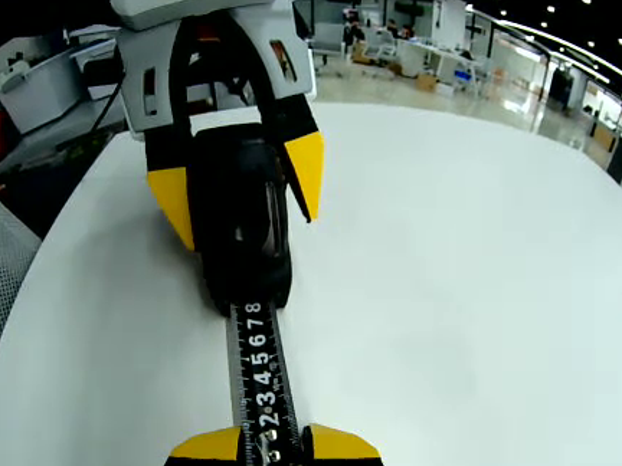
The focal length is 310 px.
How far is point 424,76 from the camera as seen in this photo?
3479 millimetres

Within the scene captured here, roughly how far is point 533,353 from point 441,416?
3.41 inches

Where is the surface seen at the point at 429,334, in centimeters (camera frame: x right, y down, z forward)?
(7.0, 5.6, 16.0)

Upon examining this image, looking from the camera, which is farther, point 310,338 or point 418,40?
point 418,40

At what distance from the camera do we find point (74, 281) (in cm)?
17.5

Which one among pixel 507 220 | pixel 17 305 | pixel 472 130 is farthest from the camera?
pixel 472 130

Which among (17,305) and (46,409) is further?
(17,305)

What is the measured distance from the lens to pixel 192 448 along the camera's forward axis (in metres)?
0.069

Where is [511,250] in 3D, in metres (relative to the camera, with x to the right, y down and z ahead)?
(0.173, 0.008, 0.221)

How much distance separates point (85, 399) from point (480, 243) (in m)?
0.294

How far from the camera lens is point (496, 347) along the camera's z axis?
15.3 centimetres

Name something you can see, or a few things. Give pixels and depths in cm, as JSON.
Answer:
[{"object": "black tape measure case", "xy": [245, 222], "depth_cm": 14.5}]

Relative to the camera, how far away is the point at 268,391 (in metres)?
0.118

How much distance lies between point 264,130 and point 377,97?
3.315m

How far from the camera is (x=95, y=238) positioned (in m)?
0.213

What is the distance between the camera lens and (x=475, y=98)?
3.732m

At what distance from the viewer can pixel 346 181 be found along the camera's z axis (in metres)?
0.274

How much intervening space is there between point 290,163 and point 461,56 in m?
4.766
